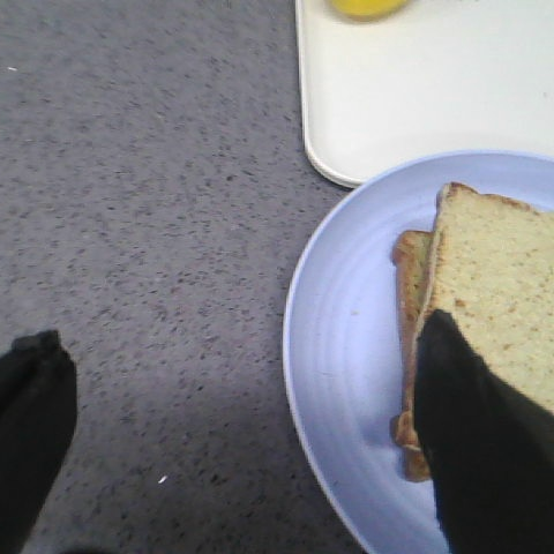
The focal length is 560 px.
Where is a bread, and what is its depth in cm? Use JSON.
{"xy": [413, 242], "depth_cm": 28.2}
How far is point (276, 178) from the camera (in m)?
0.329
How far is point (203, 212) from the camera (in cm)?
31.5
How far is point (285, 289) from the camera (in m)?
0.294
